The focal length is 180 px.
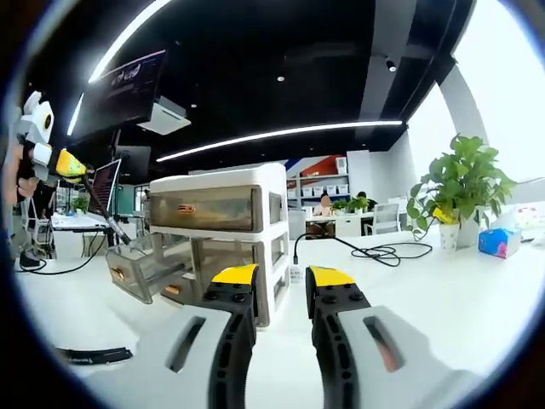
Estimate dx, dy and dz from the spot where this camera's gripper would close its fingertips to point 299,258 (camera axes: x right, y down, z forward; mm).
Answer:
(55, 177, 454)

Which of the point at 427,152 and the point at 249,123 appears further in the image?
the point at 249,123

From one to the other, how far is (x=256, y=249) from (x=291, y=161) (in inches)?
213.75

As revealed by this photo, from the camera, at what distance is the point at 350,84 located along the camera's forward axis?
2.454m

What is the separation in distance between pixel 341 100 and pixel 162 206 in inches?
136.66

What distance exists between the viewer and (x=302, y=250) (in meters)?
0.699

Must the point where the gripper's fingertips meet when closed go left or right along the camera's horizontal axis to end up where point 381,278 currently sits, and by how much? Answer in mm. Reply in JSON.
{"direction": "right", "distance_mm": 216}

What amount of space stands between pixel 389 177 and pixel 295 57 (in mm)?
4231

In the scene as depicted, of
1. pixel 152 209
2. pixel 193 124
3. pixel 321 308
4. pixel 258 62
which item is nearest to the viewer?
pixel 321 308

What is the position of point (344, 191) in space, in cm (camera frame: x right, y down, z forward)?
(185.7, 1.8, 495.7)

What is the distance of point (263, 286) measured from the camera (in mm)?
205

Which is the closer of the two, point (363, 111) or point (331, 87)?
point (331, 87)

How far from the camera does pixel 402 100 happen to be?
8.360ft

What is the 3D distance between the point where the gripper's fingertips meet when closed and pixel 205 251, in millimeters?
155

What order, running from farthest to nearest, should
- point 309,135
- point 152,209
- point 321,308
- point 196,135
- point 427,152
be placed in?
point 309,135 > point 196,135 > point 427,152 > point 152,209 > point 321,308

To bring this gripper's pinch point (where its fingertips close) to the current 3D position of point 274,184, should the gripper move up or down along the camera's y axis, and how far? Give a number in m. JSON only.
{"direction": "up", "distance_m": 0.065}

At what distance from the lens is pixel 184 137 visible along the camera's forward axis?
402.9cm

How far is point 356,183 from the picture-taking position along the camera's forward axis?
191.04 inches

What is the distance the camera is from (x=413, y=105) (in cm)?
249.7

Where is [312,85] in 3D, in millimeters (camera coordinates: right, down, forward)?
(547, -1740, 2590)

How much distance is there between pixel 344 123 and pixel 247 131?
223.1 centimetres

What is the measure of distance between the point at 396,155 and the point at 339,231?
305.6cm

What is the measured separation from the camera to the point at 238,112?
10.951 ft

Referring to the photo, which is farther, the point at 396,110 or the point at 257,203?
the point at 396,110

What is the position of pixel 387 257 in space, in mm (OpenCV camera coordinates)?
(327, 203, 447)

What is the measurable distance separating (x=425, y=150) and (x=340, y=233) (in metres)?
2.343

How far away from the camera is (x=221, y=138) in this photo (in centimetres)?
427.0
